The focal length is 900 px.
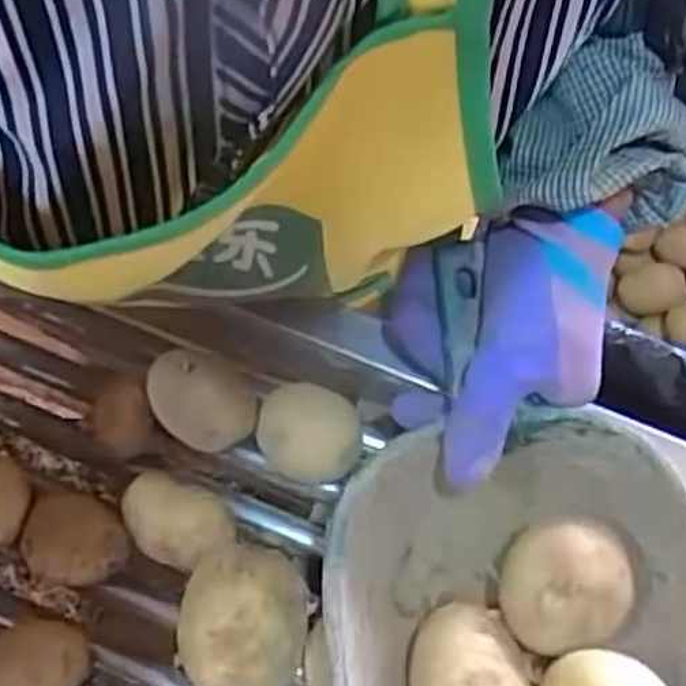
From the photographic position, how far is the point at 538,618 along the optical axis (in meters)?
0.40

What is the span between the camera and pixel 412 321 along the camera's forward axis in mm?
432

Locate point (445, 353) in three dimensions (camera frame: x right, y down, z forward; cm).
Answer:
(4.8, 0.5, 42.6)

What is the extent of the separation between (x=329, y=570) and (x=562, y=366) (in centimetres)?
13.7

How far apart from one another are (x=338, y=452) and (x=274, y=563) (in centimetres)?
6.6

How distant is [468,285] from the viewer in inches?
16.99

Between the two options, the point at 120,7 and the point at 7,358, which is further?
the point at 7,358

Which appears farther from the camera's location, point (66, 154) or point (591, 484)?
point (591, 484)

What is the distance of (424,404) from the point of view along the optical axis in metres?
0.43

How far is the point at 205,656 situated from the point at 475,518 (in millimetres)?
144

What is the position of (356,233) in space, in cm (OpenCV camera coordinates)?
(0.5, -4.2, 34.8)

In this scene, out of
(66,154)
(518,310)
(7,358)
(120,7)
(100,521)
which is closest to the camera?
(120,7)

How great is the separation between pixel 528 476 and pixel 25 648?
255 mm

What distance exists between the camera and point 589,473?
0.44m

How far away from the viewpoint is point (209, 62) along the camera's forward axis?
0.840 ft

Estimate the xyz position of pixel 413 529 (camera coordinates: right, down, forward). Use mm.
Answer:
(35, 92, 448)

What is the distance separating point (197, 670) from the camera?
16.48 inches

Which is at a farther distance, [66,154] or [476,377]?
[476,377]

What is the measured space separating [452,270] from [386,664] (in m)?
0.19

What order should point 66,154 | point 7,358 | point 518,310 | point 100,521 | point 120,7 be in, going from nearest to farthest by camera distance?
point 120,7, point 66,154, point 518,310, point 100,521, point 7,358

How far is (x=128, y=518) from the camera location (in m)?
0.45

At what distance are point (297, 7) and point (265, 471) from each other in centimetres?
30.9

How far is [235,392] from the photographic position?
45.9 centimetres
